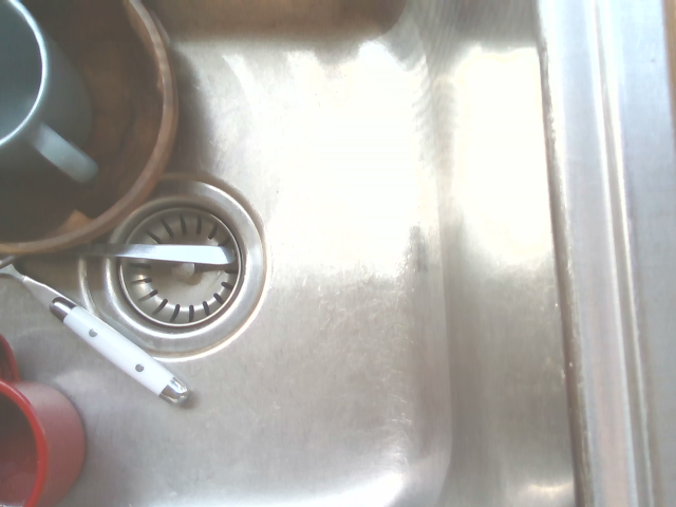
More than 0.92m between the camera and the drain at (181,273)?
No.

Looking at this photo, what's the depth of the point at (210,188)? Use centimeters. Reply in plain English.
From the viewpoint of this photo, the point at (210,188) is 41cm away.

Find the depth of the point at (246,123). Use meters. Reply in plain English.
The distance between the lens and the point at (246,123) is 0.41m.

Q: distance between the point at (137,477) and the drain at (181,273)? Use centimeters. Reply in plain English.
The real-world distance between the point at (137,477) and the drain at (181,273) is approximately 13cm.

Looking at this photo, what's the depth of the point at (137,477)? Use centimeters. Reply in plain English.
The z-distance from the camera to the point at (137,477) is 39cm.

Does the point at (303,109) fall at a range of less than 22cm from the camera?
No.

